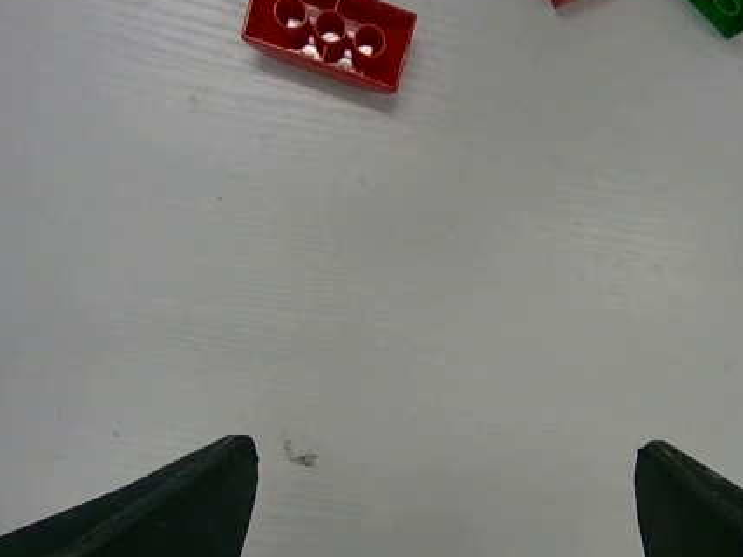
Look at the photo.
Is the gripper's aim off the red brick at column 330, row 25 by no more than 2 centimeters?
=> Nope
Forward gap along the tool axis between gripper tips and the red brick at column 330, row 25 (centimeters)?
=> Approx. 20.1 centimeters
